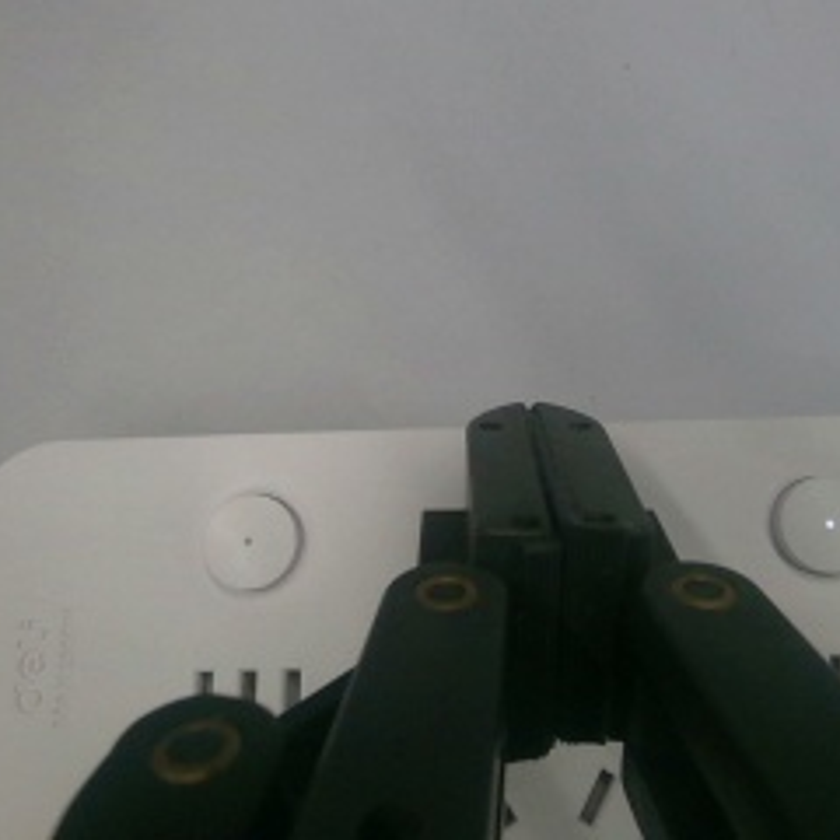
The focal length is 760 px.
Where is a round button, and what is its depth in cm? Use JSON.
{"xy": [827, 530], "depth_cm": 11.0}
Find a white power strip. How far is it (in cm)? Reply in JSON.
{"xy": [176, 568], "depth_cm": 11.3}
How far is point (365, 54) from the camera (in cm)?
16.7
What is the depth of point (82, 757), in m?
0.11
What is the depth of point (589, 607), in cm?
7.1
